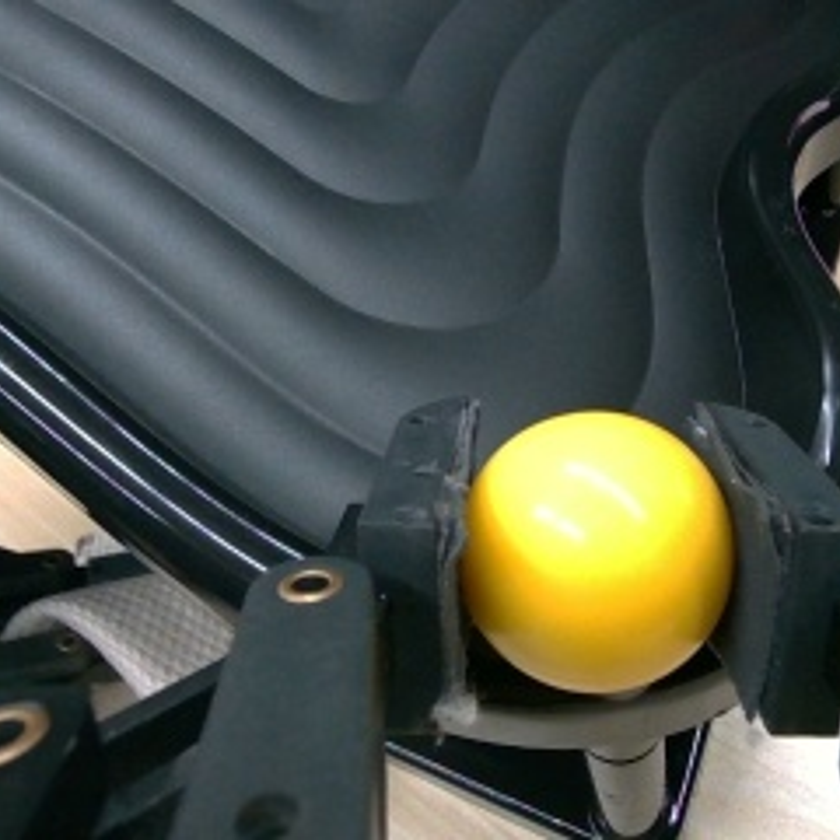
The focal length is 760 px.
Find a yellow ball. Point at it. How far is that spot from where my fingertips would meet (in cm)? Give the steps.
Where the fingertips would meet: at (573, 463), depth ≈ 11.2 cm
Yellow ball: at (600, 523), depth ≈ 8.2 cm
Forward = object depth − fingertip depth = 8.2 − 11.2 = -3.0 cm
Right of the fingertips ≈ 0.0 cm
Down from the fingertips ≈ 0.5 cm
Straight-line distance = √(forward² + right² + down²) = √((-3.0)² + 0.0² + 0.5²) = 3.0 cm
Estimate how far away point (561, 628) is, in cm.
8.0
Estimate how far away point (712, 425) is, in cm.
9.6
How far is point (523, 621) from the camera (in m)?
0.082
